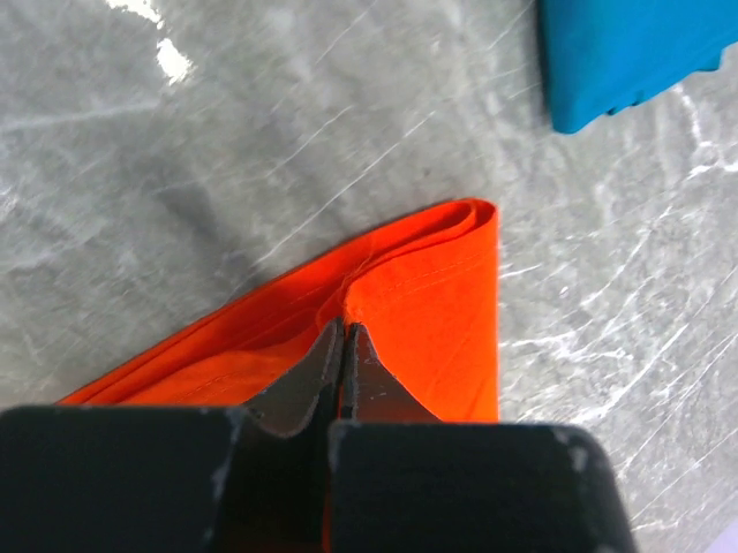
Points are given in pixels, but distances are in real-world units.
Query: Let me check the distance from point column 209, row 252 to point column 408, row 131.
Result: around 8.5 centimeters
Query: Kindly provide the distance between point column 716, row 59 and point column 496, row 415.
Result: around 21.0 centimeters
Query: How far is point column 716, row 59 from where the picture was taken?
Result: around 21.8 centimeters
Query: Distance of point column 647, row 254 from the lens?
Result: around 28.6 centimeters
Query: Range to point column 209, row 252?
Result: around 15.3 centimeters
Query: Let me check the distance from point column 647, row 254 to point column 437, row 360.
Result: around 17.3 centimeters
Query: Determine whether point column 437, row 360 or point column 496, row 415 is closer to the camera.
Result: point column 437, row 360
